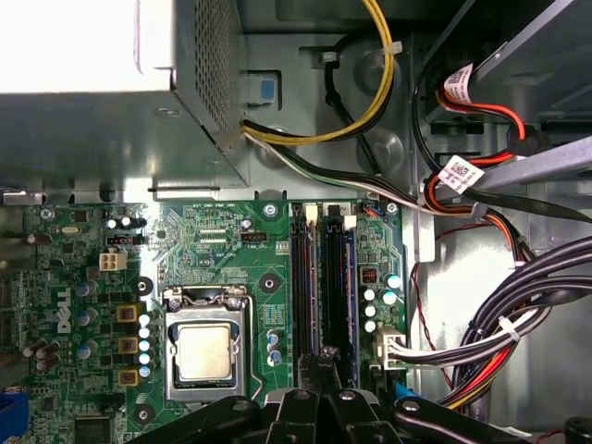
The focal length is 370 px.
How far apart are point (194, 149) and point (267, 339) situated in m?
0.129

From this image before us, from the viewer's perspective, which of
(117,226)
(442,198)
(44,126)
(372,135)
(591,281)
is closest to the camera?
(44,126)

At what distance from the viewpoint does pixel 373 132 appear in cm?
23.3

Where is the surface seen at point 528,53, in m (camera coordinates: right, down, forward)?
(0.091, -0.068, 0.141)

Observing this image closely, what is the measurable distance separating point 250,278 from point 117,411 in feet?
0.360

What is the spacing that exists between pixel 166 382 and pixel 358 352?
111 mm

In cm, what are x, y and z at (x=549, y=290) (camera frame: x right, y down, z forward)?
(11.2, 2.8, 15.9)

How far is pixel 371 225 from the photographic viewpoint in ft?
0.722

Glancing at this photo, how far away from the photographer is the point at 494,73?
158 mm

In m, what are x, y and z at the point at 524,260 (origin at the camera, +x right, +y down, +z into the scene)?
(0.117, 0.017, 0.184)

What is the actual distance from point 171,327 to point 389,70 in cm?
17.7

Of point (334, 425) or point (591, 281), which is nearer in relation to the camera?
point (334, 425)

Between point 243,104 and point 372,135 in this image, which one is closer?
point 243,104

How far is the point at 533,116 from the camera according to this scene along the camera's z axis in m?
0.216

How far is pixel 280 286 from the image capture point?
0.218 metres

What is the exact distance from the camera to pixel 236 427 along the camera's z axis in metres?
0.098

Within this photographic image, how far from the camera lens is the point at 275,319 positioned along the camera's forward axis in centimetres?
21.7

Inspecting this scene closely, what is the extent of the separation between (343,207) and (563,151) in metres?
0.124

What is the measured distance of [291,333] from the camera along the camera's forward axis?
21.3cm

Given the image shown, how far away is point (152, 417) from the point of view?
0.212 m

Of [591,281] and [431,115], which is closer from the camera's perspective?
[591,281]

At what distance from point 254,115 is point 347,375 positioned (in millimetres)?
166

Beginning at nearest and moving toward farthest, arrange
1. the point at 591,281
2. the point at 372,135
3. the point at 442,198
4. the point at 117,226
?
1. the point at 591,281
2. the point at 442,198
3. the point at 117,226
4. the point at 372,135
